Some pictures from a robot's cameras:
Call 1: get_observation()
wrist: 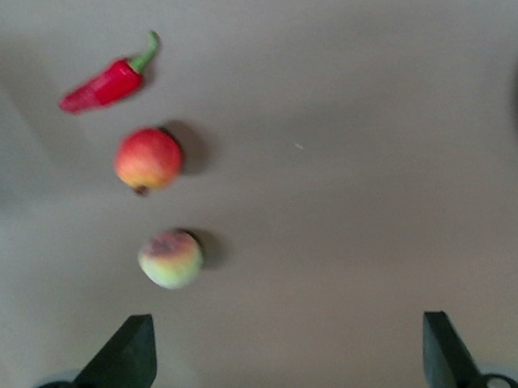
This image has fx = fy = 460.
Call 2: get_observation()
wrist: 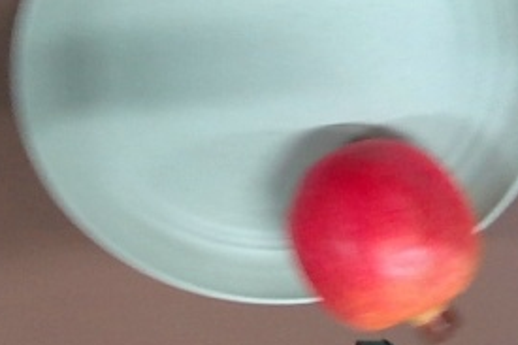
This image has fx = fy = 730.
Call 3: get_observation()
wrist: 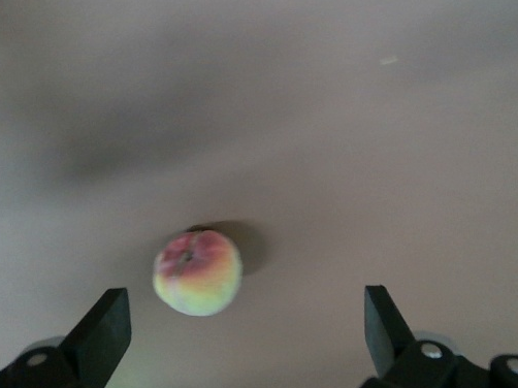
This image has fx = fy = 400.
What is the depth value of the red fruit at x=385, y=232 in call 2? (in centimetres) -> That's 28.4 cm.
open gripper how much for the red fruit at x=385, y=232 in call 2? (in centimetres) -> Close to 7.8 cm.
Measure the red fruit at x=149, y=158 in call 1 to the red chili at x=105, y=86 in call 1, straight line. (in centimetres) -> Best guess: 10.5 cm.
